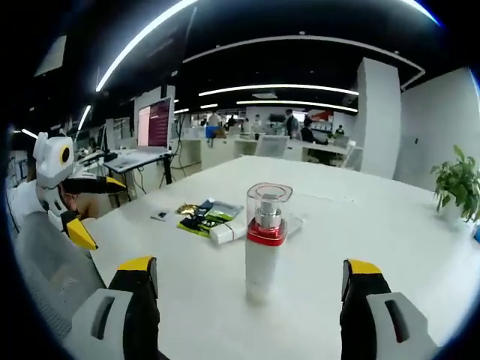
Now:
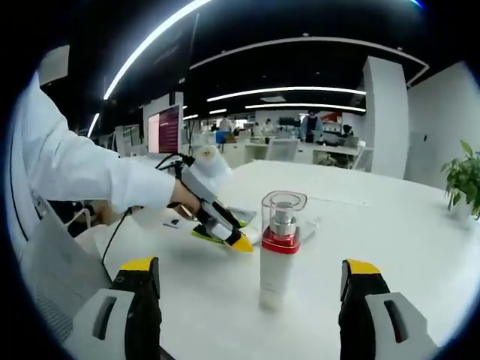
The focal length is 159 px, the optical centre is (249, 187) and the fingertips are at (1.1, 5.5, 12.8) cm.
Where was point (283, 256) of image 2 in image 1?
[268, 248]
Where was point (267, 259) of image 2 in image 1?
[252, 251]
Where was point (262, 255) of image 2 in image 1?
[247, 247]
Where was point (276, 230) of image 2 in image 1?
[261, 222]
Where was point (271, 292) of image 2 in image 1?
[257, 285]
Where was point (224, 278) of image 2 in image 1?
[211, 272]
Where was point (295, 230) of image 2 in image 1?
[280, 222]
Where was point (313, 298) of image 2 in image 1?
[299, 293]
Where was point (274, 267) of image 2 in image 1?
[259, 259]
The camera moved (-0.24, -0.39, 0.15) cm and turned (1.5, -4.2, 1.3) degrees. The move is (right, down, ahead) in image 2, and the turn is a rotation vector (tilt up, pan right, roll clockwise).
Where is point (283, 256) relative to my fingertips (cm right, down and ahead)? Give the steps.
Same point in image 1: (268, 248)
Lens distortion: small
With the camera's turn undone = (268, 248) rotated by (-1.5, 4.2, -1.3) degrees = (282, 253)
Parallax in y = 253 − 256 = -3 px, too small to triangulate
Depth ≈ 13.8 cm
Right of the camera ≈ 3.3 cm
Down from the camera ≈ 6.6 cm
Offset = (right, down, depth) − fingertips = (3.3, 6.6, 13.8) − (1.1, 5.5, 12.8) = (2.2, 1.1, 1.0) cm
Between the fingers? maybe
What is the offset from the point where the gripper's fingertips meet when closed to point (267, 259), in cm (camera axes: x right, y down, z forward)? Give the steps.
Same point in image 1: (252, 251)
Lens distortion: small
With the camera's turn undone = (252, 251) rotated by (-1.5, 4.2, -1.3) degrees = (265, 256)
Parallax in y = 256 − 259 = -3 px, too small to triangulate
Depth ≈ 14.9 cm
Right of the camera ≈ 1.8 cm
Down from the camera ≈ 7.3 cm
Offset = (right, down, depth) − fingertips = (1.8, 7.3, 14.9) − (1.1, 5.5, 12.8) = (0.7, 1.8, 2.1) cm
Between the fingers? no
